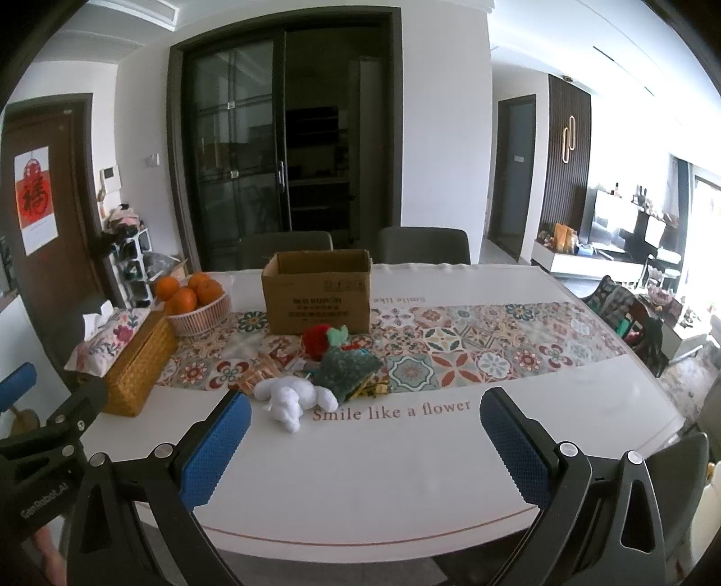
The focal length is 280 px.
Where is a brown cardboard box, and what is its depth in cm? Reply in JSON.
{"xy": [311, 287], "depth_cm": 57.1}
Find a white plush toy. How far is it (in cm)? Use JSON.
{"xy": [291, 395], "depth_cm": 40.4}
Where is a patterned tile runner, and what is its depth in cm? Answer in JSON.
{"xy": [429, 349], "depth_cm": 58.8}
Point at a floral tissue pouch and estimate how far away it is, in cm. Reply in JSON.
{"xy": [129, 320], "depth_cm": 44.3}
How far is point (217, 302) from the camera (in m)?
0.63
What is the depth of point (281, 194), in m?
1.67
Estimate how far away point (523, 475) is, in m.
0.07
